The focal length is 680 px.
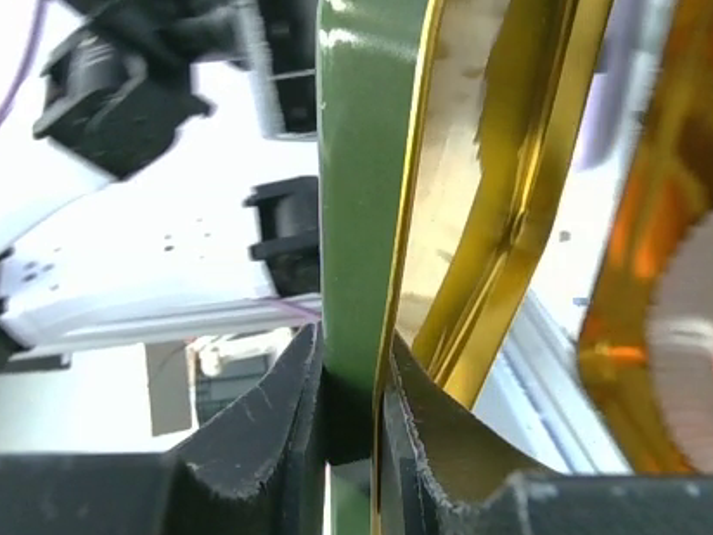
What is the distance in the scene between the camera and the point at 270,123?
25.1cm

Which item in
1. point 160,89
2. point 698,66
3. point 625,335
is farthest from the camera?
point 160,89

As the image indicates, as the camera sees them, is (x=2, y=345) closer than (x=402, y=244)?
No

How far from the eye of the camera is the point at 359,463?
12.8cm

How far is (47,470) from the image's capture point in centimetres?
3.4

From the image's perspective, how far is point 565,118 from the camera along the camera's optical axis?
0.239 metres

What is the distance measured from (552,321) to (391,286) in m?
0.301

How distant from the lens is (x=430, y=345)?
0.681ft

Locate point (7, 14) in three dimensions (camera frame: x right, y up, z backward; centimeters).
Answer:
(-34.4, 25.0, -66.4)

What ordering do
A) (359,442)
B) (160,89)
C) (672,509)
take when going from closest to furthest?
(672,509), (359,442), (160,89)

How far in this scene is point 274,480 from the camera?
2.80 inches

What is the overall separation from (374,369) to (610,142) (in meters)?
0.229

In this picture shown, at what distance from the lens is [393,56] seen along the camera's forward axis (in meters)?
0.083

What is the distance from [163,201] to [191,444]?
469 millimetres

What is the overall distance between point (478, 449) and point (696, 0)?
179 millimetres

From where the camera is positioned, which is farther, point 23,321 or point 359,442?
point 23,321

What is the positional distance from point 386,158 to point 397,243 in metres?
0.013

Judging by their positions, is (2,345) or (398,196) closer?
(398,196)

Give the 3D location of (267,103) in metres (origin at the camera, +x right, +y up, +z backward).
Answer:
(-0.032, 0.060, -0.248)

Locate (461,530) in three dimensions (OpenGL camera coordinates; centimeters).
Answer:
(0.7, -1.8, -4.7)

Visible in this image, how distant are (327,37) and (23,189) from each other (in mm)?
362

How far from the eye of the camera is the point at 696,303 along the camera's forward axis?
22.2 cm

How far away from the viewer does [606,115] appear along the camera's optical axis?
0.301 metres
